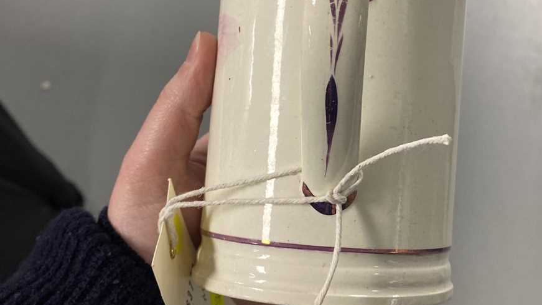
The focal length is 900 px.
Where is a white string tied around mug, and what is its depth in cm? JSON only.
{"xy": [328, 198], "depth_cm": 25.4}
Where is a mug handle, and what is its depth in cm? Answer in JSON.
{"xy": [335, 32], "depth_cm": 24.4}
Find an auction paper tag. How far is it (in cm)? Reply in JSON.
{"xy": [192, 299], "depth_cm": 29.2}
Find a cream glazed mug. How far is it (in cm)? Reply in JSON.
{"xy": [338, 101], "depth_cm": 24.5}
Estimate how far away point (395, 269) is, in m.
0.265
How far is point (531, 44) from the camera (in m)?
0.399
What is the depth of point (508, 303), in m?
0.392
